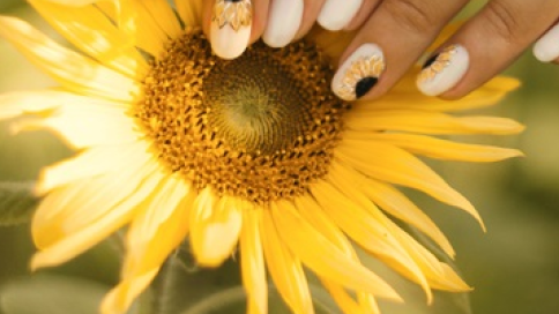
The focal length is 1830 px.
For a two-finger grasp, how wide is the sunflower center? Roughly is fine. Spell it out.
Fifty millimetres
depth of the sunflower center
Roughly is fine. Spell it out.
Four hundred fifty millimetres
